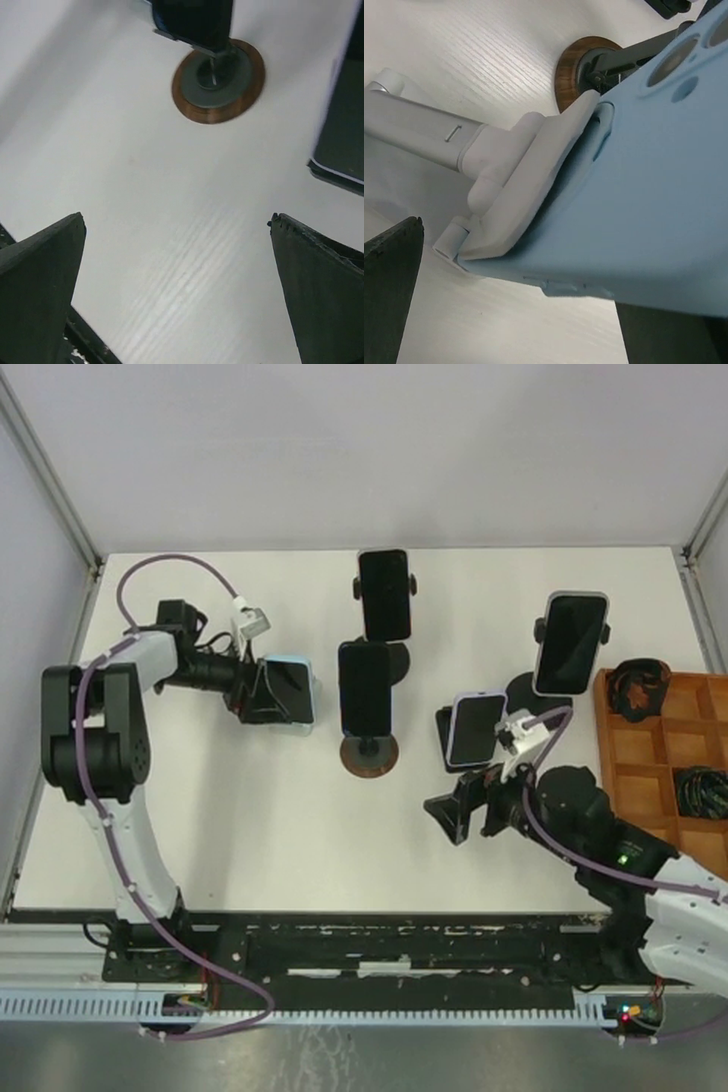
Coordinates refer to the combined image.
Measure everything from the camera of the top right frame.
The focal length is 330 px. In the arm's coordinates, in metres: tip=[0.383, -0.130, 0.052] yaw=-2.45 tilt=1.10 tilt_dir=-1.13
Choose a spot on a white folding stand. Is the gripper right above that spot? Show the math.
White folding stand: at (417, 125)
Where the gripper would land: (478, 226)
Error right in the image ≈ -0.045 m
Error up in the image ≈ 0.037 m
Image right, in the arm's axes = (cos(yaw), sin(yaw)) = (cos(-2.45), sin(-2.45)) = (-0.770, -0.638)
Image up, in the arm's axes = (-sin(yaw), cos(yaw)) = (0.638, -0.770)
Move = error right × image right + error up × image up = -0.045 × (-0.770, -0.638) + 0.037 × (0.638, -0.770) = (0.058, 0.000) m
Goal = tip + move = (0.383, -0.130) + (0.058, 0.000) = (0.441, -0.130) m
Length of the move = √(0.058² + 0.000²) = 0.058 m
Lined up (within 0.02 m)? 0.058 ≥ 0.02, so no
